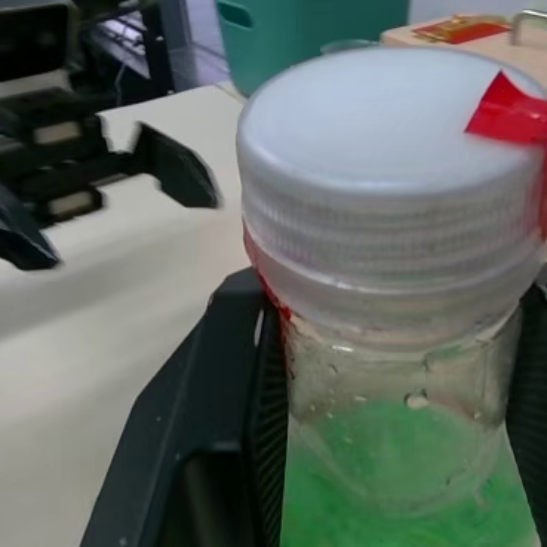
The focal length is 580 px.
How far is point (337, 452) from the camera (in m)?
0.084
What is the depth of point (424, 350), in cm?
6.8
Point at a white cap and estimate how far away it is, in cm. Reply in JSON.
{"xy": [393, 220], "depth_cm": 5.8}
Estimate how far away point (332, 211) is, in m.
0.059
